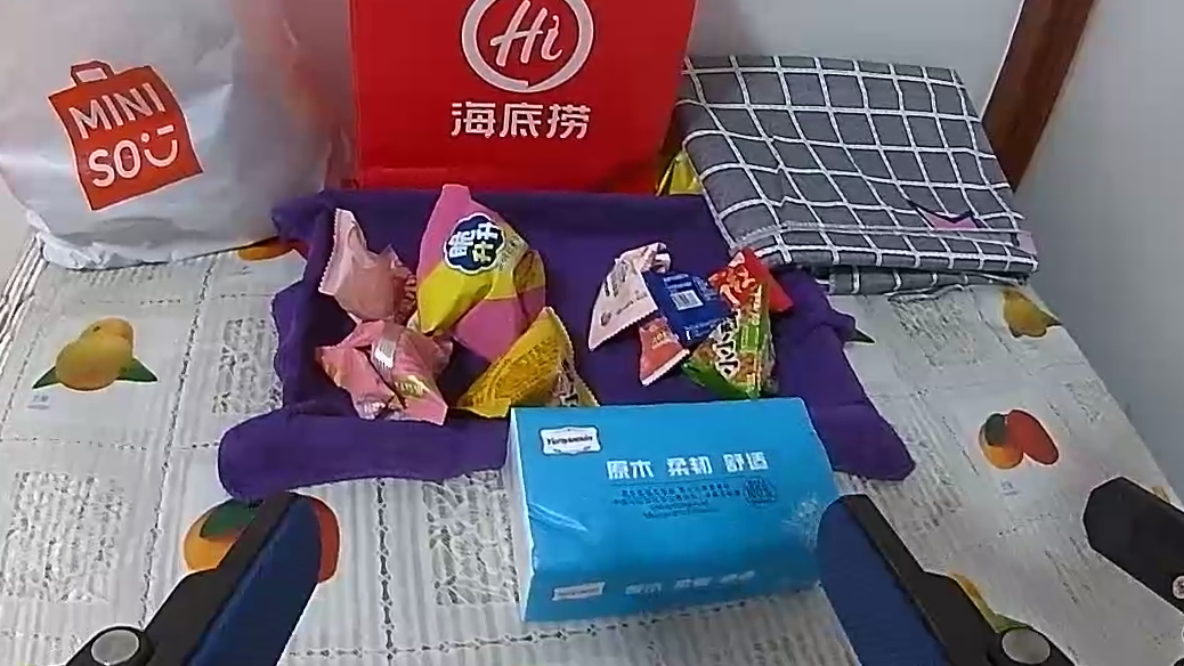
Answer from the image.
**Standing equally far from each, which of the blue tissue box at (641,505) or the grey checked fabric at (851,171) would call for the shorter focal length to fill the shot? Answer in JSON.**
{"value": "the grey checked fabric"}

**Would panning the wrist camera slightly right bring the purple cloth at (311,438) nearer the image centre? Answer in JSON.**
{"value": "no"}

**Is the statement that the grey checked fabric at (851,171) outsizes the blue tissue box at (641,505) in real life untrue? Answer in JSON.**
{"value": "no"}

